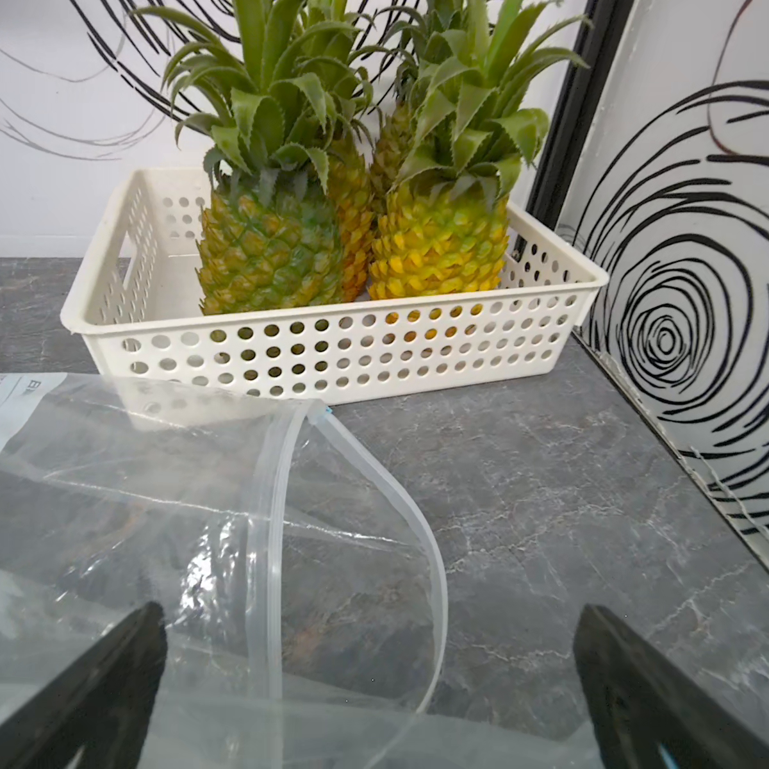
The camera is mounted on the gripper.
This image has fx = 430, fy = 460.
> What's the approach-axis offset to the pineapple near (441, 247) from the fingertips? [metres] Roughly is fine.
0.23 metres
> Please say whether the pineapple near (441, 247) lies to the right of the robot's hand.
Yes
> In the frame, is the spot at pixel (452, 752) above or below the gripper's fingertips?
Below
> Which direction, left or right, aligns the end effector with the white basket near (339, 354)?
Left
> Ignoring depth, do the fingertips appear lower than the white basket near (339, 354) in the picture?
Yes
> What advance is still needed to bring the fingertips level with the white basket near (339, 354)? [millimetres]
192 millimetres
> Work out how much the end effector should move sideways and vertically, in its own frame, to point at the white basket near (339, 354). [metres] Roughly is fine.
Left: 0.02 metres; down: 0.02 metres
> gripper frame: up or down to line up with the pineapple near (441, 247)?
Up
